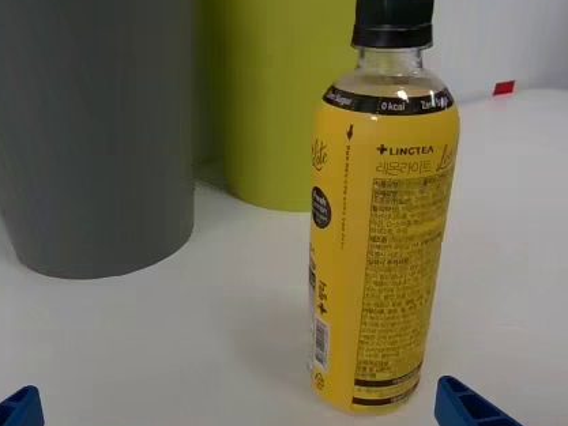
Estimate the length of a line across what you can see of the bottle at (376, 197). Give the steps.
Physical span ~ 5.9 cm
Endpoints: (312, 188), (447, 207)
Apparent span = sqrt((447 - 312)**2 + (207 - 188)**2) = 136 px
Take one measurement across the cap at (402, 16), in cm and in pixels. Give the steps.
Physical span ~ 2.8 cm
Endpoints: (356, 16), (431, 16)
Apparent span = 431 - 356 = 75 px
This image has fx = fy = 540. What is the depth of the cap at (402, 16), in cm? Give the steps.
Depth = focal length * physical span / apparent span = 540 * 2.8 / 75 = 20.2 cm
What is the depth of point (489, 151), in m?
0.612
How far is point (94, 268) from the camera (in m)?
0.410
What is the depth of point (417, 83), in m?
0.210
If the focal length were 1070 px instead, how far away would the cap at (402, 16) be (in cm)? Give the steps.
Depth = focal length * physical span / apparent span = 1070 * 2.8 / 75 = 39.9 cm
